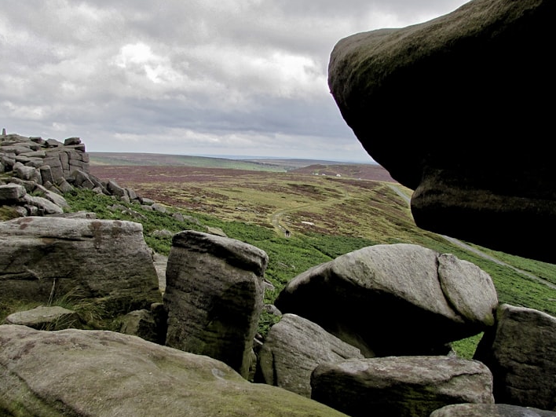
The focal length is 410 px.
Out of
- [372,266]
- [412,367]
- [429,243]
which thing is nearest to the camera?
[412,367]

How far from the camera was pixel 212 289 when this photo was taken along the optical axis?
11.9 meters

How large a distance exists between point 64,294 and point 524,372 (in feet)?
46.9

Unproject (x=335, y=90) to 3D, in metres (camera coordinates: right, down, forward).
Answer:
(1.03, -2.14, 7.66)

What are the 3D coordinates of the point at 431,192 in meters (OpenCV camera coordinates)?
(2.52, -0.25, 7.02)

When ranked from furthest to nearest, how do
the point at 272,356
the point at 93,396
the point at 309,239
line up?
1. the point at 309,239
2. the point at 272,356
3. the point at 93,396

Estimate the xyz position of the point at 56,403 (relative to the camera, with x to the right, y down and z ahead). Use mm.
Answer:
(-3033, 2673, 5393)

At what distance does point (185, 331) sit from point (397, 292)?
7.31 metres

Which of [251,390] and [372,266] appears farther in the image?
[372,266]

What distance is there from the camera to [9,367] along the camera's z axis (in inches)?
241

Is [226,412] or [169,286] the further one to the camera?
[169,286]

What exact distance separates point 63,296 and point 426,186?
35.5ft

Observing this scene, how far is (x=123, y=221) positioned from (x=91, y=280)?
2.28 m

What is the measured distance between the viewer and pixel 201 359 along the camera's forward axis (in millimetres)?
8497

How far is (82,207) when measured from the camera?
33.6 metres

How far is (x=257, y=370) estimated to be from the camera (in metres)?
12.2

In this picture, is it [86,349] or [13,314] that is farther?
[13,314]

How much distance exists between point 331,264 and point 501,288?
126 feet

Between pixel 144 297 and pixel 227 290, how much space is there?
3.66 meters

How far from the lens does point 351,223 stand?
3173 inches

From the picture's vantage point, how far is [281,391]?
747 centimetres

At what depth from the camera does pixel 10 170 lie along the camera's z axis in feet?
117

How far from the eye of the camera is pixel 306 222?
73.0m
